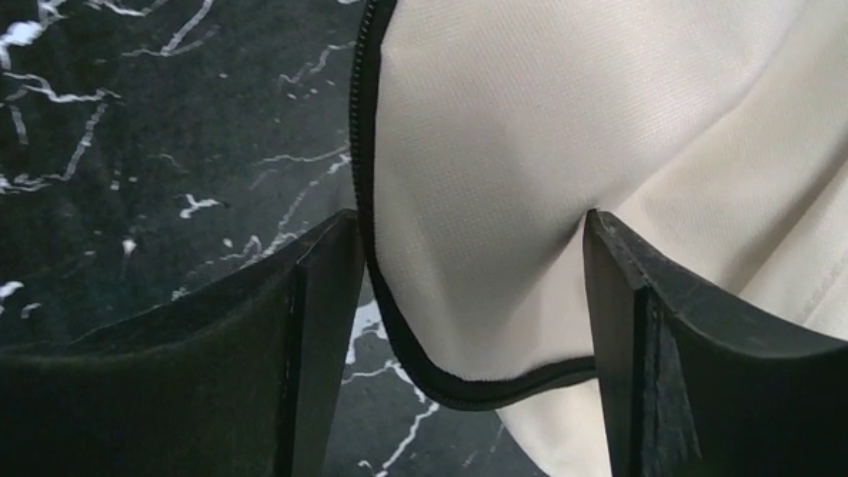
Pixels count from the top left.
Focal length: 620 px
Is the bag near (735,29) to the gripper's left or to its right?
Going by the photo, right.
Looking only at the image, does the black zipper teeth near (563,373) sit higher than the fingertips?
No.
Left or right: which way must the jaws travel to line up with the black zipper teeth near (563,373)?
Should be right.
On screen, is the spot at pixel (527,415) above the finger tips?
No.
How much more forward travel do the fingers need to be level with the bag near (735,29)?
That'd be 3.7 cm.
